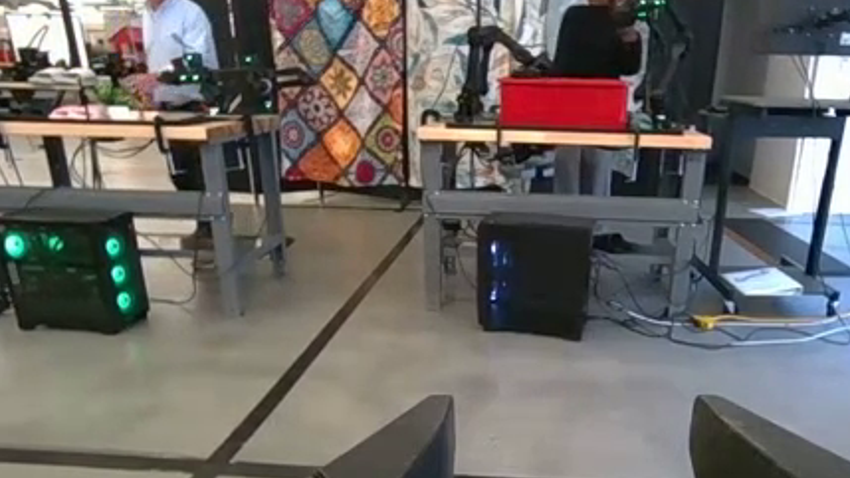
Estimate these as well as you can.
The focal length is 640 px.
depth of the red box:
2.67 m.
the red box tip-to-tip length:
0.53 m.
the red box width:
0.20 m.
